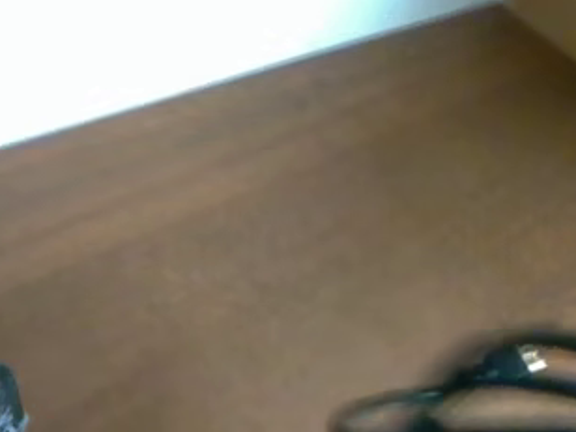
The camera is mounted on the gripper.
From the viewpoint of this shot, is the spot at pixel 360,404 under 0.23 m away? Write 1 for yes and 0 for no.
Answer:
0
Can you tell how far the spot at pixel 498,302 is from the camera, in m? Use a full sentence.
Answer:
The spot at pixel 498,302 sits 0.573 m from the camera.
